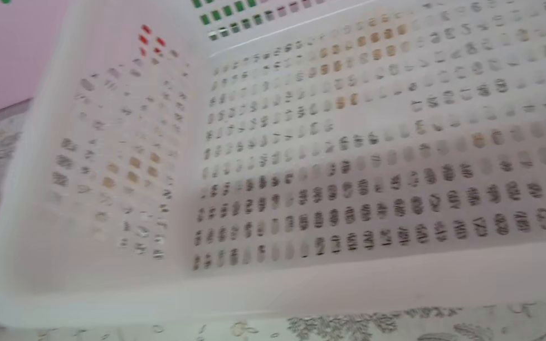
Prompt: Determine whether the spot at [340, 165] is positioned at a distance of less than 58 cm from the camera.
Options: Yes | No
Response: Yes

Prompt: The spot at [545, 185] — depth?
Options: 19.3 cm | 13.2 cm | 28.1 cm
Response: 19.3 cm

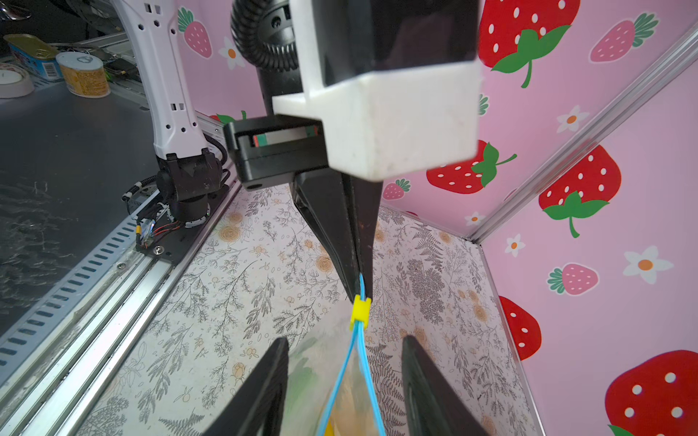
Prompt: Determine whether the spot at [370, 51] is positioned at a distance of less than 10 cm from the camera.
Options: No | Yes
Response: Yes

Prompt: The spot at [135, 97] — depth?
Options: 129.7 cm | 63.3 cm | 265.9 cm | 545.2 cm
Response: 63.3 cm

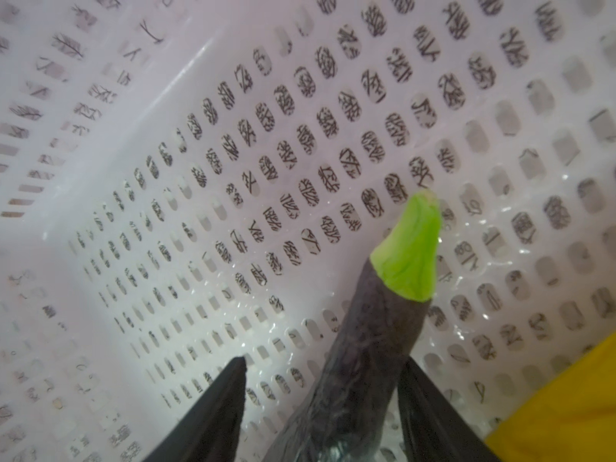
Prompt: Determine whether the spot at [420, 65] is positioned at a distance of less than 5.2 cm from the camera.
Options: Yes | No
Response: No

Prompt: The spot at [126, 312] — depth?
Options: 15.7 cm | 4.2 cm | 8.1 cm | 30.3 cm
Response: 15.7 cm

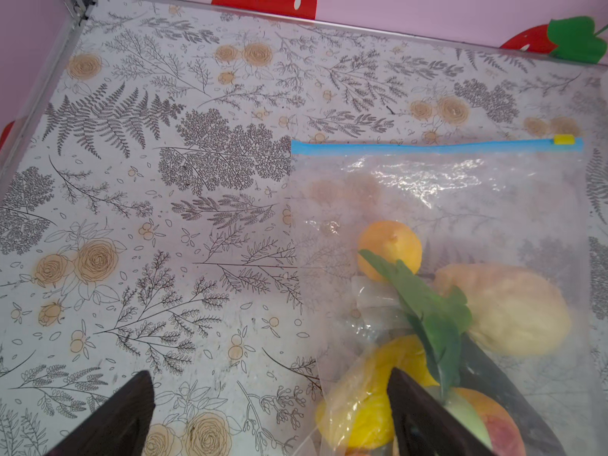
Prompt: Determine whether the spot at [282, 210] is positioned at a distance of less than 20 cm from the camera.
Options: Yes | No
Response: No

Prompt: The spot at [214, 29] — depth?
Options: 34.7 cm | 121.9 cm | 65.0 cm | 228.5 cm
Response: 34.7 cm

